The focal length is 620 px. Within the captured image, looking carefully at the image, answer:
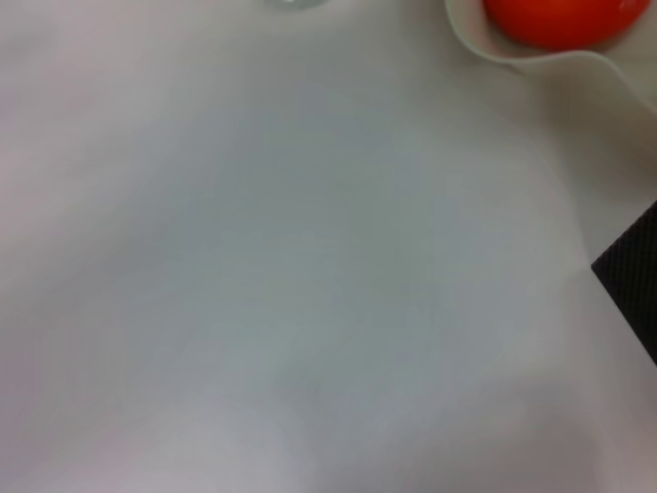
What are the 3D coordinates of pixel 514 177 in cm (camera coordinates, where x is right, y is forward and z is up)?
(7.1, 24.7, 2.8)

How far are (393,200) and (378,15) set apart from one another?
91mm

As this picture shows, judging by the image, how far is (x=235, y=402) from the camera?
0.215 m

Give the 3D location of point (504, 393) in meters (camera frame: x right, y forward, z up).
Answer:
(0.058, 0.215, -0.050)

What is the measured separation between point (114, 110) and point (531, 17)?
17.1 centimetres

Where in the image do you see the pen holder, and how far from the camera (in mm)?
(635, 280), 210 mm

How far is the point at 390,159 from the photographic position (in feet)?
0.822

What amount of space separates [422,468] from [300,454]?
41mm

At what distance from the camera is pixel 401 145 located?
25.3 centimetres

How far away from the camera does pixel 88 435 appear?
0.693 feet

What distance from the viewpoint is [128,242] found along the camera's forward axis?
0.781 feet

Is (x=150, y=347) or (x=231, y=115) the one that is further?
(x=231, y=115)

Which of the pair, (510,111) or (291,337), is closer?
(291,337)

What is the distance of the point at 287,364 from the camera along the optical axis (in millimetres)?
219

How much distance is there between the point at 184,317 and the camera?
0.743ft

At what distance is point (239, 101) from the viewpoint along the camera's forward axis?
0.262 metres

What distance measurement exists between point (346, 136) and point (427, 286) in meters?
0.071
